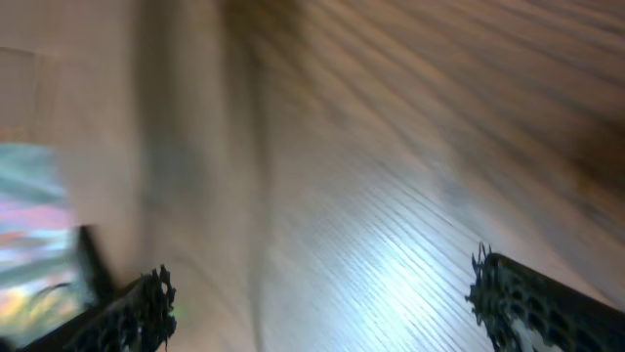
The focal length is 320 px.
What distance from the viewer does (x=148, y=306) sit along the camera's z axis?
83 mm

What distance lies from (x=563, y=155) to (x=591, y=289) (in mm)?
51

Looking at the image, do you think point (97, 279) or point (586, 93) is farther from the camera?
point (97, 279)

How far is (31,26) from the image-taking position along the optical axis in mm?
591

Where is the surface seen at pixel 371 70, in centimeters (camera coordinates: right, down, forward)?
(3.4, -5.6, 17.2)

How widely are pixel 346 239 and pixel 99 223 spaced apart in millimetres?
450

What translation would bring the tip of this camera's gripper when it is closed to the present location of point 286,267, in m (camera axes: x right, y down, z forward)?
(-0.016, 0.030, 0.127)

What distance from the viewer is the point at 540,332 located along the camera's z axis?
0.221 feet

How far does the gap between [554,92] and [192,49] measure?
0.27 meters

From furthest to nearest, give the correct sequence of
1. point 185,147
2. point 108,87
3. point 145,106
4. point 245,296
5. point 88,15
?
1. point 88,15
2. point 108,87
3. point 145,106
4. point 185,147
5. point 245,296

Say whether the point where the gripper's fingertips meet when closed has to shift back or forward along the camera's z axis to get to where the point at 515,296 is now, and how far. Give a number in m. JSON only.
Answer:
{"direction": "back", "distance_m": 0.019}

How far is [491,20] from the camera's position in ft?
0.44

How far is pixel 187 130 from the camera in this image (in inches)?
11.74

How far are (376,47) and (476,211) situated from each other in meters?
0.10

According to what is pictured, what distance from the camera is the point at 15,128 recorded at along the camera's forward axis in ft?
2.21

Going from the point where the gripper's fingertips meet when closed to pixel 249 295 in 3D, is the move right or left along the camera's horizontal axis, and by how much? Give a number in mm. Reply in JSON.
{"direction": "left", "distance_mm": 47}

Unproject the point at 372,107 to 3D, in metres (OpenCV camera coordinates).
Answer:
(0.034, -0.037, 0.173)

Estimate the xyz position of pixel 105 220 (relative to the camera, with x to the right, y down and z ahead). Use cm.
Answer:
(-29.7, 6.7, 45.8)

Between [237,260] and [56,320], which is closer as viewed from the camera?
[237,260]

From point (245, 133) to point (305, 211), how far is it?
0.08 meters

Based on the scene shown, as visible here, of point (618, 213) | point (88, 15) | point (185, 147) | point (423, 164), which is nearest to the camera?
point (618, 213)

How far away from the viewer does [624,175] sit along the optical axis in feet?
0.36

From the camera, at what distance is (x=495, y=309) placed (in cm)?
8.4

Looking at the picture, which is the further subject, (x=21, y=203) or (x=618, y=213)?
(x=21, y=203)

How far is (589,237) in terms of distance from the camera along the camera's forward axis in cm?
11.7

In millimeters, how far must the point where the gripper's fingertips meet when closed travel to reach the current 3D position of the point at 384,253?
88

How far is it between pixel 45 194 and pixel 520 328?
1043 mm
